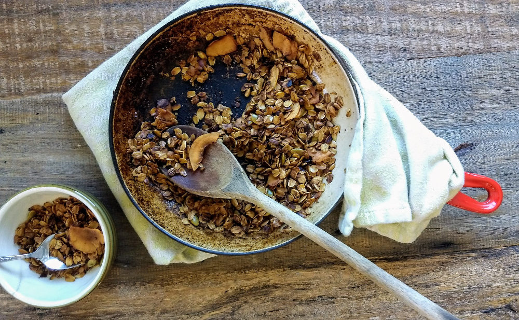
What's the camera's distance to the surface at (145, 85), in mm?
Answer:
546 mm from the camera.
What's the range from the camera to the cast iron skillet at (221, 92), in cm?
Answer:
Approximately 54.9 cm.
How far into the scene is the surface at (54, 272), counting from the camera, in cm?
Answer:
About 53.4 cm from the camera.
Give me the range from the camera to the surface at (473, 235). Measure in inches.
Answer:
22.7 in or so.
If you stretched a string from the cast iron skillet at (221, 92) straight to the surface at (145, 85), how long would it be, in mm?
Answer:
Roughly 81 mm.
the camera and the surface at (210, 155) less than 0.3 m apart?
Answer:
No
